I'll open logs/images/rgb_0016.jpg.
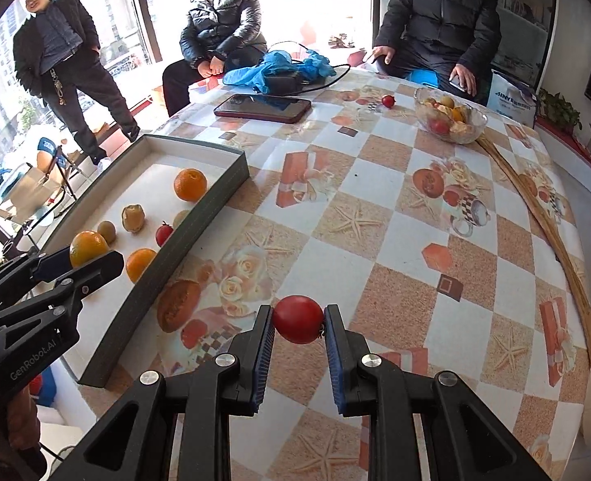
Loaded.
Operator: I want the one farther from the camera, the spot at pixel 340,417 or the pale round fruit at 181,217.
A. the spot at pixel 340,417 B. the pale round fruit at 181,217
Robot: B. the pale round fruit at 181,217
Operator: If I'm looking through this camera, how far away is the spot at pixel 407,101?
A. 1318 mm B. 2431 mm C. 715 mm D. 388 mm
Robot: D. 388 mm
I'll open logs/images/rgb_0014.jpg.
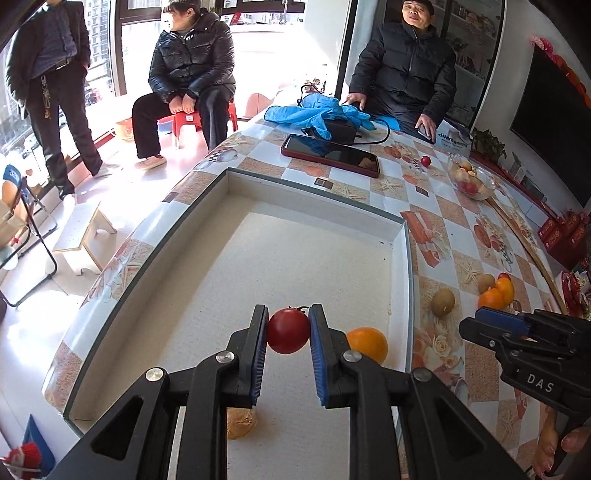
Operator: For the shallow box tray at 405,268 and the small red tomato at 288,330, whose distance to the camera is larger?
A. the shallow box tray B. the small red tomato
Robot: A. the shallow box tray
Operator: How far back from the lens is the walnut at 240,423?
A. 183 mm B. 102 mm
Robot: B. 102 mm
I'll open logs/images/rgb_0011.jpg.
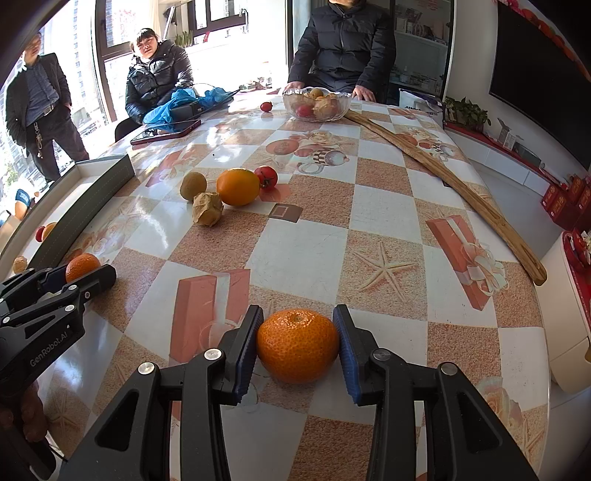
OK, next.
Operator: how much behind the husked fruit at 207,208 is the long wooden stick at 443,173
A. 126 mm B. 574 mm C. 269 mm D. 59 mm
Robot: D. 59 mm
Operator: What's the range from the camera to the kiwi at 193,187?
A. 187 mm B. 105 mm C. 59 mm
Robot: A. 187 mm
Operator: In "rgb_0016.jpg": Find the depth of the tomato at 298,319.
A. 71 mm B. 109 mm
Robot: B. 109 mm
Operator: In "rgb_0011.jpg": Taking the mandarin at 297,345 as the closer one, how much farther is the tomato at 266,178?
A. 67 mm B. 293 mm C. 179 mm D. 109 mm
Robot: D. 109 mm
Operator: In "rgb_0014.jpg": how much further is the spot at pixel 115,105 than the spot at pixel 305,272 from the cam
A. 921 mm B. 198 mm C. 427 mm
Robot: A. 921 mm
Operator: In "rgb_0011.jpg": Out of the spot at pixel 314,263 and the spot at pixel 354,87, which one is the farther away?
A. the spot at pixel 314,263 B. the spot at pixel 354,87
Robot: B. the spot at pixel 354,87
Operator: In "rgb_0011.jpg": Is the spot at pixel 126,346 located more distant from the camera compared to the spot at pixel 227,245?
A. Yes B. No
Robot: B. No
